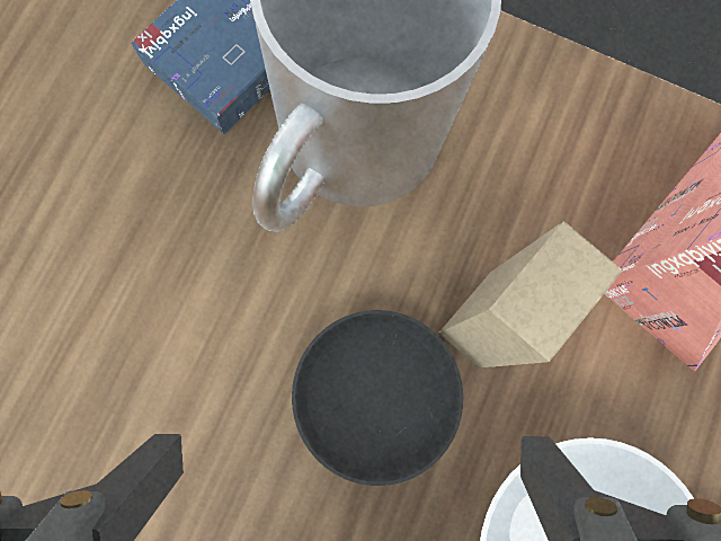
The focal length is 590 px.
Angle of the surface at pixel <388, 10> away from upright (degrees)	0
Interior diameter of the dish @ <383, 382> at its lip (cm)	7
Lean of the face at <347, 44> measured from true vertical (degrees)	0
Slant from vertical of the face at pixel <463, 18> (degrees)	0
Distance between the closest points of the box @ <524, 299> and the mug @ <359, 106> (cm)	5
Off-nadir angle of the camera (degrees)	11
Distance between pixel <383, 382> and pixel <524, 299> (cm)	10
